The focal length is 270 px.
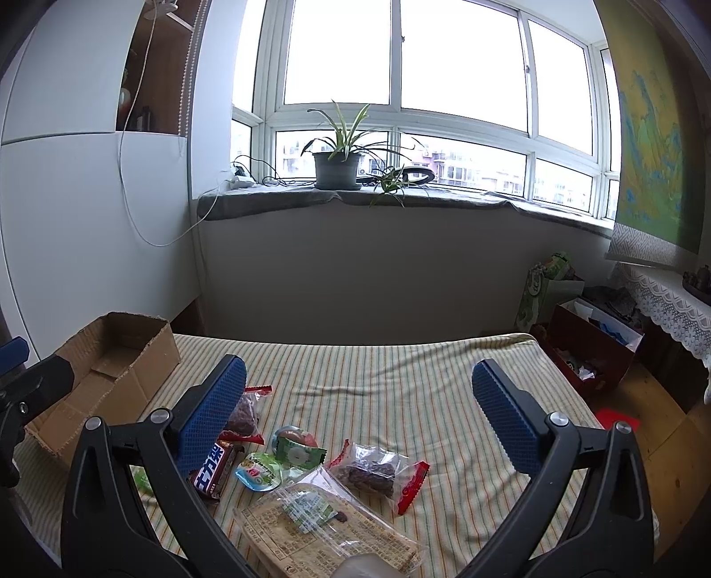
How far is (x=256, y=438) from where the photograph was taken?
0.216 metres

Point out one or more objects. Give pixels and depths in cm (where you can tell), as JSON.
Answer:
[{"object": "table", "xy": [400, 378], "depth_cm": 33.1}, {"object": "clear-wrapped cracker pack", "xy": [329, 525]}, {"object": "red box", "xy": [591, 347]}]

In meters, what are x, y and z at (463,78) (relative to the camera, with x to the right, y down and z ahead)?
(0.628, -1.196, 1.194)

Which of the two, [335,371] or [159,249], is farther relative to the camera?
[159,249]

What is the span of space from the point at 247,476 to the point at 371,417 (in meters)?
0.147

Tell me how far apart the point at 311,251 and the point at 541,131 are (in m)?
1.656

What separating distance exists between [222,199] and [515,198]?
4.746 feet

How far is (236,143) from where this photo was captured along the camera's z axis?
1.076 metres

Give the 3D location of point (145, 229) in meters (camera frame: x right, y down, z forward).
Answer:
(-0.527, -0.128, 0.525)

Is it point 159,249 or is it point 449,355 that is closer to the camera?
point 449,355

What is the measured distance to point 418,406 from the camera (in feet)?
0.940

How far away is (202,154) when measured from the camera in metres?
0.730

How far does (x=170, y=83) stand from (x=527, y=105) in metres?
1.867

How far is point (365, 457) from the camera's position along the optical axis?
0.661 ft

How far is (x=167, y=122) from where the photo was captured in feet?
1.910

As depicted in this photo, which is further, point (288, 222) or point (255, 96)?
point (255, 96)

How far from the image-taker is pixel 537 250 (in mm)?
768

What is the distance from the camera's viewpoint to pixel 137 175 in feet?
1.504
